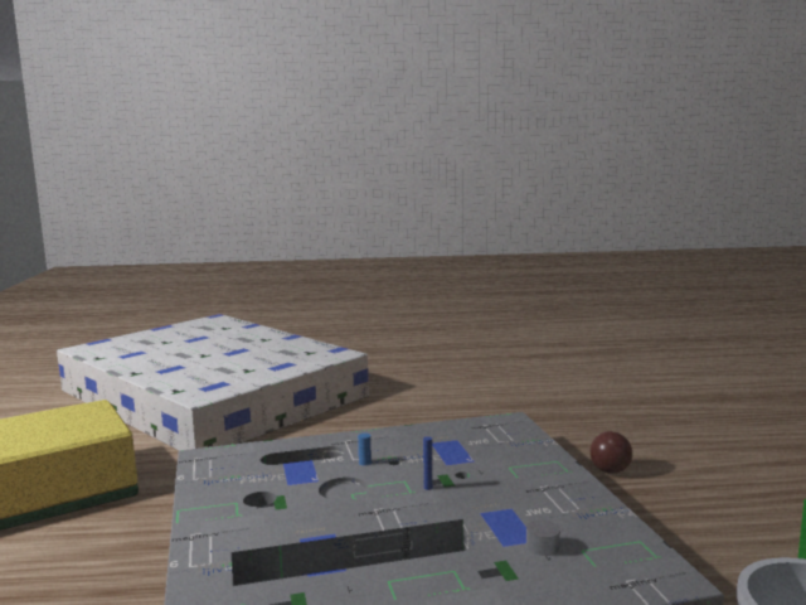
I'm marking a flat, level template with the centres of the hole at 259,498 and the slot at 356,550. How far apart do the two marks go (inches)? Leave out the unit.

2.9

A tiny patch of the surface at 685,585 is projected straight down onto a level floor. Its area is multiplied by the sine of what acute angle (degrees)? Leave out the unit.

90

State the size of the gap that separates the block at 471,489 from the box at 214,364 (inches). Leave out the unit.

1.3

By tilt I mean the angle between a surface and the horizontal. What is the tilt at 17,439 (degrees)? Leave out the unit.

0

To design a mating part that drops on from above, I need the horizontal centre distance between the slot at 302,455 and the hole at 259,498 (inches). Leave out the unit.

2.2

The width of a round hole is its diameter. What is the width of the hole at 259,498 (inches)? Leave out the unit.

0.7

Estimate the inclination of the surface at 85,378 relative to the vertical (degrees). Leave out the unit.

0

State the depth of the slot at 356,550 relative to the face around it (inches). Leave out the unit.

0.7

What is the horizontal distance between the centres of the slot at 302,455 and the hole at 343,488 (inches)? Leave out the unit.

2.0

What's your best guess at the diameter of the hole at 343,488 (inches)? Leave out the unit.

1.0

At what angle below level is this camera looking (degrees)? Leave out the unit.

13

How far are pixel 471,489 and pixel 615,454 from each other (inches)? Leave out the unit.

4.0

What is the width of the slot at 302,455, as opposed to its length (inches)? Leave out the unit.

0.7

